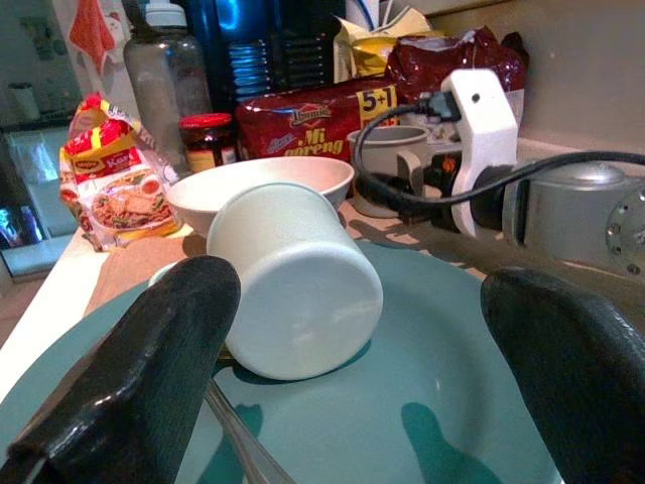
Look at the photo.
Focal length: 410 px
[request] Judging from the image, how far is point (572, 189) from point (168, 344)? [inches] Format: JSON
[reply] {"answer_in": 8.7}
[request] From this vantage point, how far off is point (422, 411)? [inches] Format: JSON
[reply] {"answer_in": 7.0}
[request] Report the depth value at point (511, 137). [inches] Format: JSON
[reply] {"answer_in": 10.9}
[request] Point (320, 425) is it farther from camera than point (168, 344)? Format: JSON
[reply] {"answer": true}
